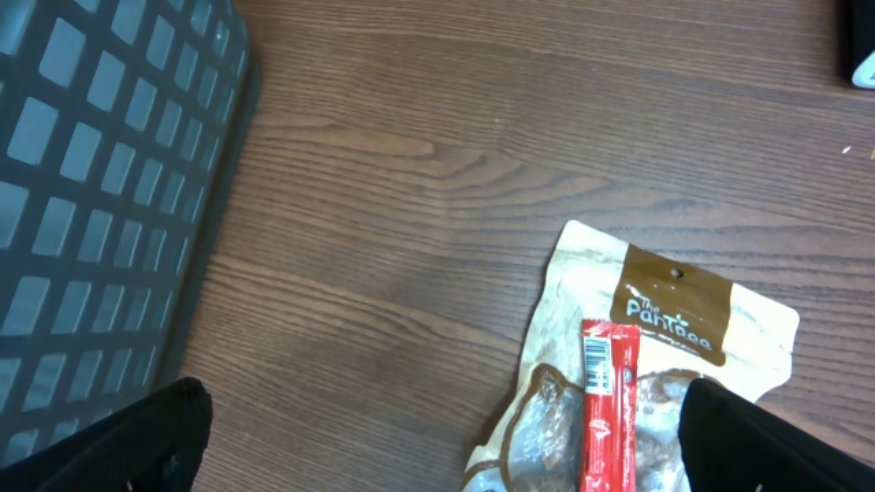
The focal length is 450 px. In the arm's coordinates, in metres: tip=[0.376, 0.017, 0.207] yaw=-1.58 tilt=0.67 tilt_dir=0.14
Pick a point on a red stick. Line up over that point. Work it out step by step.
Red stick: at (611, 340)
Spot straight below the gripper: (475, 361)
Gap right in the image ≈ 0.082 m
Gap up in the image ≈ 0.015 m
Image right, in the arm's axes = (cos(yaw), sin(yaw)) = (cos(-1.58), sin(-1.58)) = (-0.009, -1.000)
Image up, in the arm's axes = (-sin(yaw), cos(yaw)) = (1.000, -0.009)
Move = gap right · image right + gap up · image up = 0.082 · (-0.009, -1.000) + 0.015 · (1.000, -0.009) = (0.014, -0.082) m
Target = tip + move = (0.376, 0.017) + (0.014, -0.082) = (0.390, -0.065) m
Length of the move = √(0.014² + (-0.082)²) = 0.083 m
Lined up to begin with (within 0.02 m)? 0.083 ≥ 0.02, so no
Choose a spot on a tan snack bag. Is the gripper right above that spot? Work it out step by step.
Tan snack bag: at (718, 332)
Spot straight below the gripper: (475, 361)
Gap right in the image ≈ 0.150 m
Gap up in the image ≈ 0.020 m
Image right, in the arm's axes = (cos(yaw), sin(yaw)) = (cos(-1.58), sin(-1.58)) = (-0.009, -1.000)
Image up, in the arm's axes = (-sin(yaw), cos(yaw)) = (1.000, -0.009)
Move = gap right · image right + gap up · image up = 0.150 · (-0.009, -1.000) + 0.020 · (1.000, -0.009) = (0.019, -0.150) m
Target = tip + move = (0.376, 0.017) + (0.019, -0.150) = (0.395, -0.133) m
Length of the move = √(0.019² + (-0.150)²) = 0.151 m
Lined up (within 0.02 m)? 0.151 ≥ 0.02, so no
